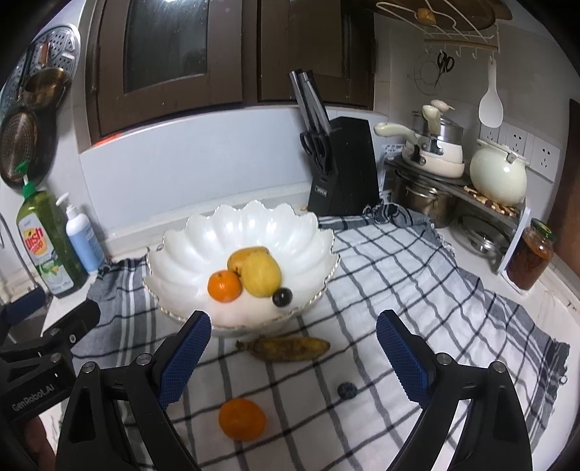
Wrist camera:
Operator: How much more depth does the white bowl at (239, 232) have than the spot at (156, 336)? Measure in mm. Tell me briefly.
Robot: Just about 158 mm.
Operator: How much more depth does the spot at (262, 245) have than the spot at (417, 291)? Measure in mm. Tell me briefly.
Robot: Just about 82 mm.
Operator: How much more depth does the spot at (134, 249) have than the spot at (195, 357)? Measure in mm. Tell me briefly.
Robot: Just about 329 mm.
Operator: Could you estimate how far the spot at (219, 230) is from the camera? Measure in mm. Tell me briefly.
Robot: Roughly 402 mm from the viewpoint.
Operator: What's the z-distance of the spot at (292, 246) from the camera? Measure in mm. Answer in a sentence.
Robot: It's roughly 389 mm from the lens.
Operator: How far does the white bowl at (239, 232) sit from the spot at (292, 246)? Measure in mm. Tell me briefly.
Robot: Looks like 104 mm.
